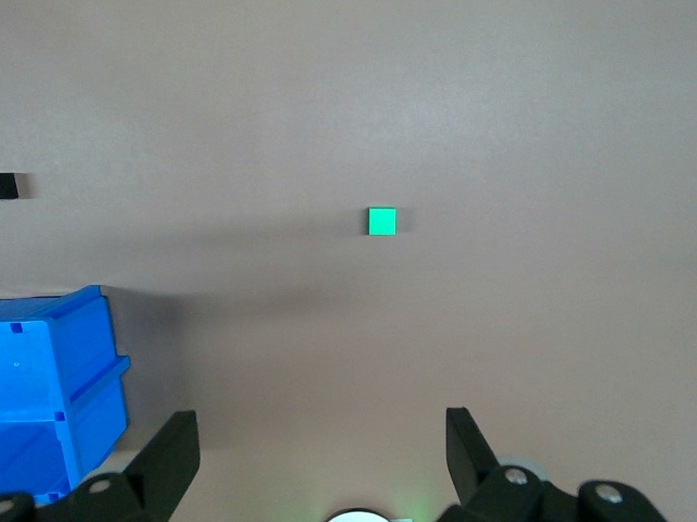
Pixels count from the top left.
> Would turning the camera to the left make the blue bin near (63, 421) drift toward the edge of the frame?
No.
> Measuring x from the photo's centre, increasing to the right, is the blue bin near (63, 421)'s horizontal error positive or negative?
Negative.
